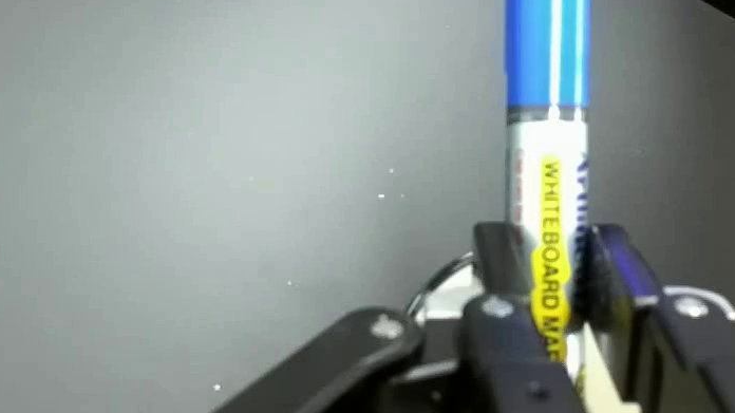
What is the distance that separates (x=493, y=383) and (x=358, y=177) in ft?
0.683

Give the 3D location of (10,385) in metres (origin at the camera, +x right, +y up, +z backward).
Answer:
(-0.105, -0.053, -0.237)

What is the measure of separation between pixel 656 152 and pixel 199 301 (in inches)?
8.64

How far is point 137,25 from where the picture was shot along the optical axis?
1.008ft

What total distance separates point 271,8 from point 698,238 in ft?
0.698

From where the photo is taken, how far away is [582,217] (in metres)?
0.170

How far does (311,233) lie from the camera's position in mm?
287

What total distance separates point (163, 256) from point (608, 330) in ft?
0.544

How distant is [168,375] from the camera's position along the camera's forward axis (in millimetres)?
250

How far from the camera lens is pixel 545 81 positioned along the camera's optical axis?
0.170 metres

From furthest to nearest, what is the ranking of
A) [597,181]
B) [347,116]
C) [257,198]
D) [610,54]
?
[610,54]
[597,181]
[347,116]
[257,198]

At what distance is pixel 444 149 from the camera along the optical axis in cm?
32.2

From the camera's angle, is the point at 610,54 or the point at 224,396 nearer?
the point at 224,396

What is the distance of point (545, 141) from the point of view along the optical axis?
169mm

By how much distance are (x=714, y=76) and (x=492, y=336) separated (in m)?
0.331

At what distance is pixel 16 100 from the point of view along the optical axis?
0.279 metres

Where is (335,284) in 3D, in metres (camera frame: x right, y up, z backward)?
(-0.011, -0.028, -0.280)

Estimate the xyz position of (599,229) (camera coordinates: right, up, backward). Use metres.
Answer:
(0.050, -0.005, -0.164)

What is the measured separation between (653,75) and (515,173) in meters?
0.241

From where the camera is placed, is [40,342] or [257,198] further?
[257,198]

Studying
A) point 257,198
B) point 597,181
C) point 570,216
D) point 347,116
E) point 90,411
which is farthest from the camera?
point 597,181

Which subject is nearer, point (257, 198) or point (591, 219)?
point (257, 198)

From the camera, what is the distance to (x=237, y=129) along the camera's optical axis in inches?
11.74
